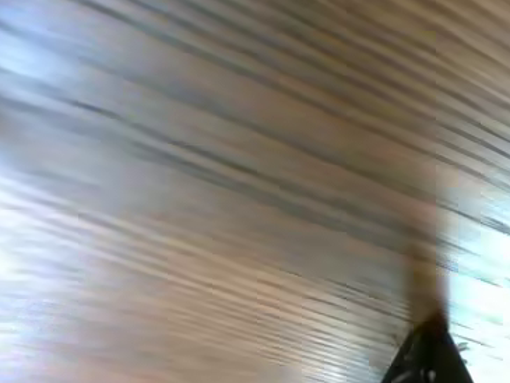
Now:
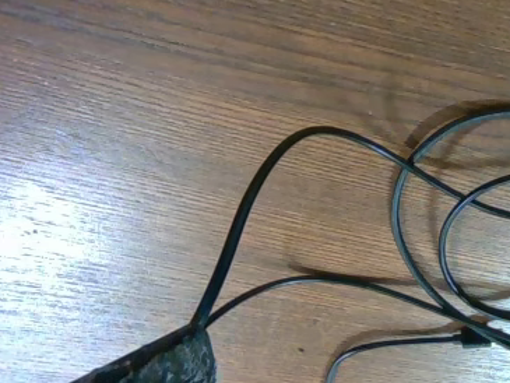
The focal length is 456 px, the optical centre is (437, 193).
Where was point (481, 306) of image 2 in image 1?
out of view
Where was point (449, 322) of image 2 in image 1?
out of view
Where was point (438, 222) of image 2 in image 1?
out of view
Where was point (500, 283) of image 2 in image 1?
out of view
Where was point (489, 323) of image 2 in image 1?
out of view
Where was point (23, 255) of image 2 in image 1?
out of view
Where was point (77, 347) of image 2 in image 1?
out of view
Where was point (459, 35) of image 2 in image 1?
out of view
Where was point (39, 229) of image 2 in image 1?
out of view
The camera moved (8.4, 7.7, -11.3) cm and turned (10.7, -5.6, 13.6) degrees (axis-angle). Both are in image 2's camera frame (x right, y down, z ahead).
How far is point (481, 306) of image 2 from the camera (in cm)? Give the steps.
Same point in image 1: out of view, so can't triangulate
Estimated depth: about 24.7 cm
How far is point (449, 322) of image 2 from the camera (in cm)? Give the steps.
Same point in image 1: out of view, so can't triangulate
Estimated depth: about 25.0 cm
